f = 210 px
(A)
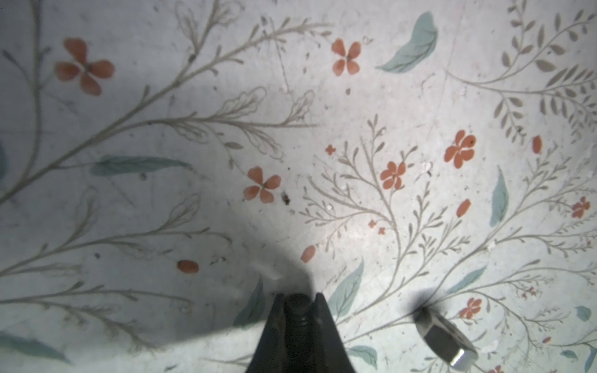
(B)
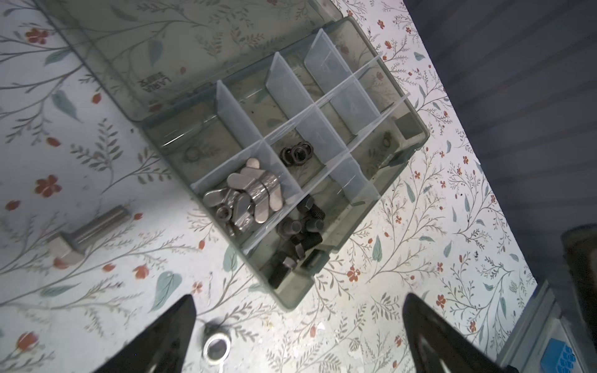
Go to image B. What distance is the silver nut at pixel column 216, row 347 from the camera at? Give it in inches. Its depth is about 7.7 inches.
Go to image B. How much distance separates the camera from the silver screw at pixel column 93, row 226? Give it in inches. The silver screw at pixel column 93, row 226 sits about 6.7 inches away.
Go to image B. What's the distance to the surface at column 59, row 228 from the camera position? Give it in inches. Depth: 6.9 inches.
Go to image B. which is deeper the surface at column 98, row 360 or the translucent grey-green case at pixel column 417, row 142 The translucent grey-green case at pixel column 417, row 142 is further away.
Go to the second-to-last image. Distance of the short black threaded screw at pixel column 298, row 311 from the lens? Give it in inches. It's about 3.2 inches away.
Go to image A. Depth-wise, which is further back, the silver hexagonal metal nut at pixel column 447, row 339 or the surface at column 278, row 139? The silver hexagonal metal nut at pixel column 447, row 339.
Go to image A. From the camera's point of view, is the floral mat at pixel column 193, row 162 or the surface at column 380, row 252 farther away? The surface at column 380, row 252 is the more distant one.
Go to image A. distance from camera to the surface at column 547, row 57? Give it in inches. Estimated at 3.8 inches.
